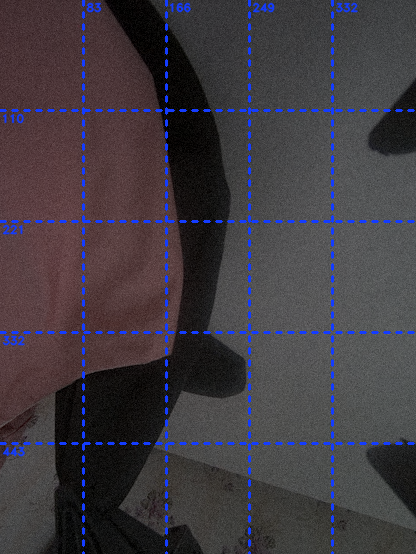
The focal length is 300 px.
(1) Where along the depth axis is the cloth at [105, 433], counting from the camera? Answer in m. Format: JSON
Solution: {"estimate_m": 0.187}
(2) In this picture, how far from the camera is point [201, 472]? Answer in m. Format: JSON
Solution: {"estimate_m": 0.686}
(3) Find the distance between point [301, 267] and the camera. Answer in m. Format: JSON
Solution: {"estimate_m": 0.242}
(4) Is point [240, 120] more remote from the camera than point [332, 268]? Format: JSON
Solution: {"estimate": false}
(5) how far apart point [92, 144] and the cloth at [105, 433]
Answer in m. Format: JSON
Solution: {"estimate_m": 0.171}
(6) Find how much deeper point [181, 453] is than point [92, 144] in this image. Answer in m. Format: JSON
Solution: {"estimate_m": 0.489}
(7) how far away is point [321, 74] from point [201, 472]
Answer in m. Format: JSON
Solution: {"estimate_m": 0.782}
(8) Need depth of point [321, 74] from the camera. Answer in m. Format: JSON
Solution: {"estimate_m": 0.166}
